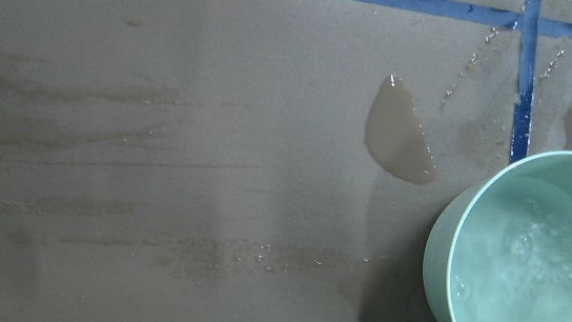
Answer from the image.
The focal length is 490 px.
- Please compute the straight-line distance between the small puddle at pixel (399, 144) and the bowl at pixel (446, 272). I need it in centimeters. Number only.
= 7.6
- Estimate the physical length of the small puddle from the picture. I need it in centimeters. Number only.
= 5.3
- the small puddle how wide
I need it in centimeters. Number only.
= 3.3
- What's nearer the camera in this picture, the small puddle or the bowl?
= bowl
